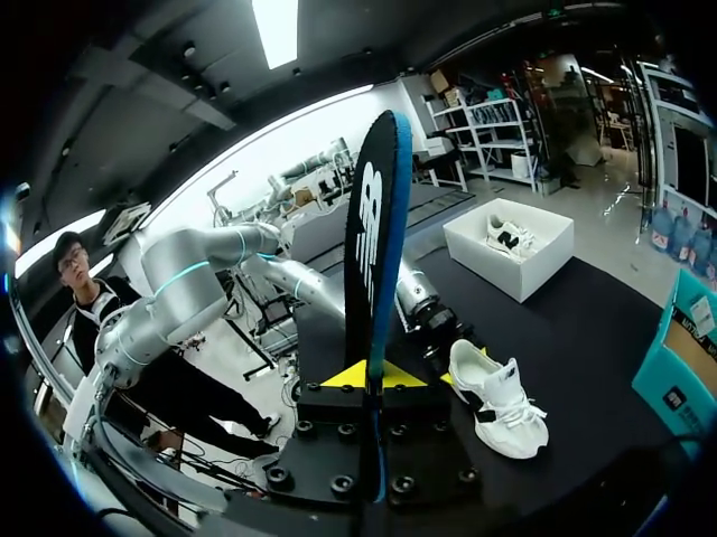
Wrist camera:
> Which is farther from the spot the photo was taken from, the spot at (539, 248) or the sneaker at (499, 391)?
The spot at (539, 248)
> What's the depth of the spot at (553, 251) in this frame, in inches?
About 20.9 inches
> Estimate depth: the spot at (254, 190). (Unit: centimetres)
About 394.6 centimetres
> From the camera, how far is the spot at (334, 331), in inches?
About 32.0 inches
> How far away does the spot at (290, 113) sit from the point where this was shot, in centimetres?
About 347.3 centimetres
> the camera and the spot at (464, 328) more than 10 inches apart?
Yes
